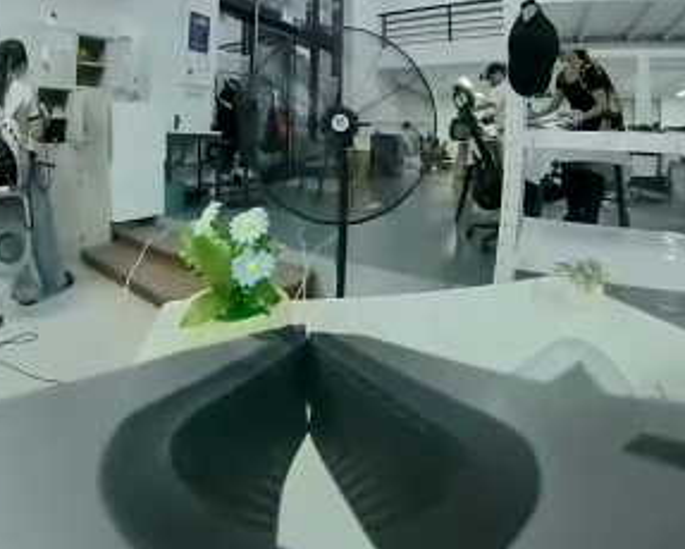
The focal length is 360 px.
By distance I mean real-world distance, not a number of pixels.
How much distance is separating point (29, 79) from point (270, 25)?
3895 millimetres

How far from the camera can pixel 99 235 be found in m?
2.590

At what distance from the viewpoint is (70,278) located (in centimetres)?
218.7

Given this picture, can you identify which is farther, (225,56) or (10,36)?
(225,56)

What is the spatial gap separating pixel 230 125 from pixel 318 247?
2431 millimetres

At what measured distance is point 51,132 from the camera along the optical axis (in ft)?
6.742

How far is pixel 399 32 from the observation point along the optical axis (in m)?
6.360

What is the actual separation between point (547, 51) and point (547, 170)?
1.199m

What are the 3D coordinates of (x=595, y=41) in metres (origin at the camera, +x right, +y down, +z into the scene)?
(1.081, -0.865, 1.114)

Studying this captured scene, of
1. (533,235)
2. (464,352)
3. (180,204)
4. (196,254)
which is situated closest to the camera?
(196,254)

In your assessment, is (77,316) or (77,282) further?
(77,282)

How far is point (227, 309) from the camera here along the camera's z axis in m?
0.331

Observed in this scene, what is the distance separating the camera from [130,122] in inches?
97.20

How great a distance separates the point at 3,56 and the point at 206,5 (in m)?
2.737

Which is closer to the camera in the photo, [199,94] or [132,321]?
[132,321]

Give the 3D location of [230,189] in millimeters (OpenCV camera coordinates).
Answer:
(-1325, -962, 4024)

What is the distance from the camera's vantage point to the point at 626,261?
1.024 metres

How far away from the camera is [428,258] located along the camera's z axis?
2195 millimetres

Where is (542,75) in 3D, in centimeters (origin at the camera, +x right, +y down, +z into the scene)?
(56.1, -50.0, 80.9)

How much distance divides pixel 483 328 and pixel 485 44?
7189 millimetres

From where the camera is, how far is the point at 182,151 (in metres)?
3.334

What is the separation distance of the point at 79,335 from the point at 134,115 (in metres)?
1.846

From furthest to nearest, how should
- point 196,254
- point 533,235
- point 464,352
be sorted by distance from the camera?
point 533,235 → point 464,352 → point 196,254
